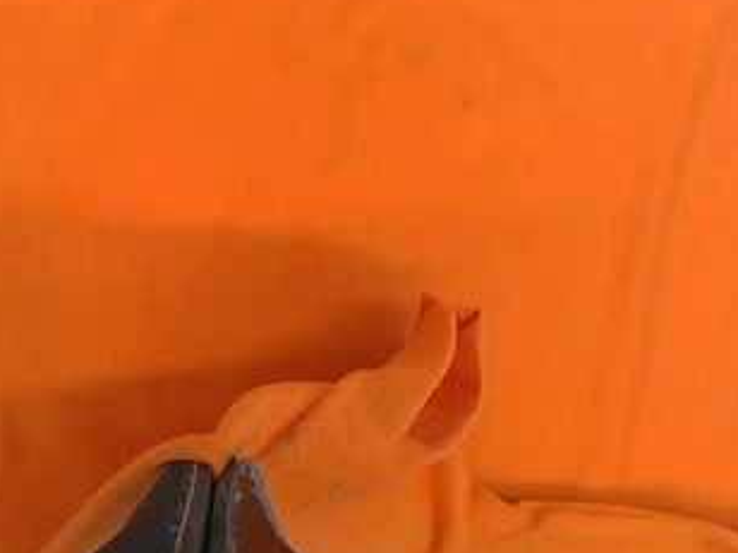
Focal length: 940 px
Taking depth into account, the surface at <137, 106> and the surface at <616, 140> are 15.5 cm apart.
The distance between the lens and the surface at <250, 166> is 26.6 cm.
From the camera's viewpoint, the closer of the surface at <616, 140> and the surface at <137, 106> is the surface at <137, 106>.
The z-distance from the camera to the surface at <351, 63> is 27.7 cm.
The surface at <121, 29> appears at a camera distance of 25.1 cm.
The estimated depth of the surface at <226, 46> from the camera is 26.2 cm.
The camera is separated from the surface at <494, 120> by 29.6 cm.
